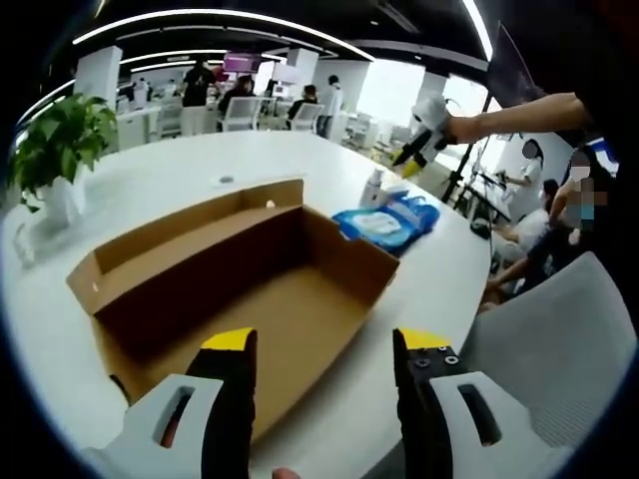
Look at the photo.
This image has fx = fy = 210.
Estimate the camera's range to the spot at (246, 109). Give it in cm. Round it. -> 218 cm
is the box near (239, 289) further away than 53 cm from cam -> no
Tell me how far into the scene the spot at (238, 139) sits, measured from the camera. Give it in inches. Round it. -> 32 in
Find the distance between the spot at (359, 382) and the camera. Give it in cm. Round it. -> 20 cm
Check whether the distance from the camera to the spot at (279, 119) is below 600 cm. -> yes
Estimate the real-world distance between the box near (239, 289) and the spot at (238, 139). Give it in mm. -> 811 mm
